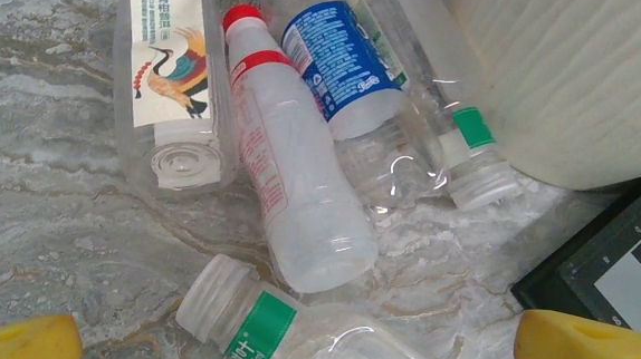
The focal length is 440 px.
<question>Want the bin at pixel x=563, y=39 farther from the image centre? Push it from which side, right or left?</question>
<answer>Left</answer>
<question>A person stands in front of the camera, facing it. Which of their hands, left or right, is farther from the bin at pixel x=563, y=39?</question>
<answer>Right</answer>
